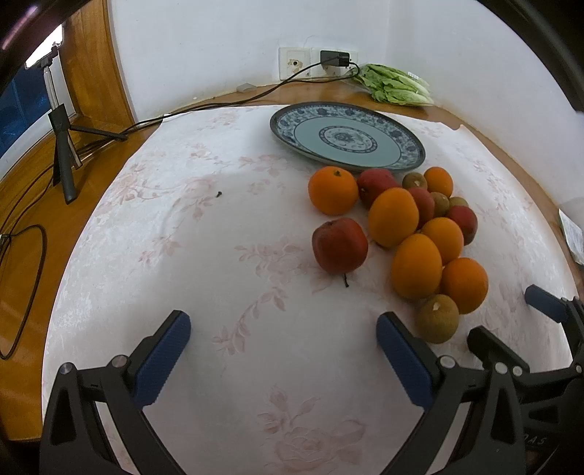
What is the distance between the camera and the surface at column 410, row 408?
84 millimeters.
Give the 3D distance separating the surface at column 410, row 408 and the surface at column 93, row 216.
About 293 millimeters, straight-line.
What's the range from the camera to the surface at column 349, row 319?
115 millimeters.
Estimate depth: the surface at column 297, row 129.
231 millimeters.
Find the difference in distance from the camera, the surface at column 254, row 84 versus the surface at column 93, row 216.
Close to 234 millimeters.
